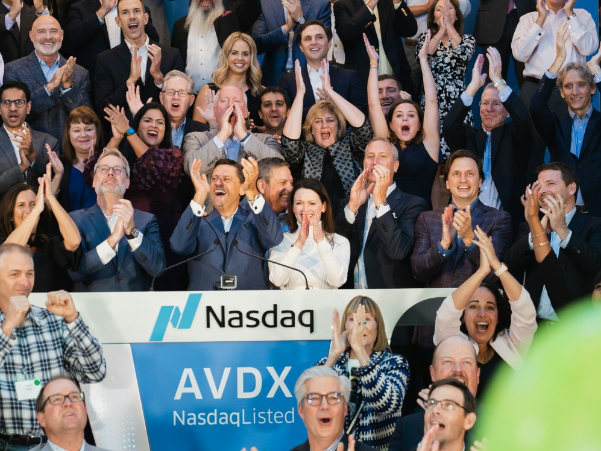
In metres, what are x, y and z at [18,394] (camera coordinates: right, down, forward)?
(-1.22, 0.73, 5.01)

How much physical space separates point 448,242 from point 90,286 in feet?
5.97

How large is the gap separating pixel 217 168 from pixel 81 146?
1255 millimetres

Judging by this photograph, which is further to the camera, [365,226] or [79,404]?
[365,226]

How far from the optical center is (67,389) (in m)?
4.76

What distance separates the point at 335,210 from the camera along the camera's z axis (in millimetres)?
6565

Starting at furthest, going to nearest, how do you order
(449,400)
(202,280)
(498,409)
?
(202,280) → (449,400) → (498,409)

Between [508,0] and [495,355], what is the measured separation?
3705mm

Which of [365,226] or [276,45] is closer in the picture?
[365,226]

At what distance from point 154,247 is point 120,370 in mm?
940

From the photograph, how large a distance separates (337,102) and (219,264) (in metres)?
1.75

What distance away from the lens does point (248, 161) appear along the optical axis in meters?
6.25

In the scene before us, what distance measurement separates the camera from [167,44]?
8697 millimetres

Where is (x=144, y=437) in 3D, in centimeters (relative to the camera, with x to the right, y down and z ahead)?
(-68, 92, 505)

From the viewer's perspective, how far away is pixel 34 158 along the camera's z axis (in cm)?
699

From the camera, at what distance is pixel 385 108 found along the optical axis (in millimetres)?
7474

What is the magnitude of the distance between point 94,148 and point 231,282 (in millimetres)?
2012

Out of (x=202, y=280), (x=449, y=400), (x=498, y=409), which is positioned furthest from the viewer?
(x=202, y=280)

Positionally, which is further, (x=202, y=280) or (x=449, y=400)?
(x=202, y=280)

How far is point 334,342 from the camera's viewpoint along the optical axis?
16.8 ft

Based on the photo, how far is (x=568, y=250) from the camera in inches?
231

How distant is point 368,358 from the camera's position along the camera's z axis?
16.7 feet

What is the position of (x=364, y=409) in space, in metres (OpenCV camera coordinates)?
(0.28, 0.81, 5.11)
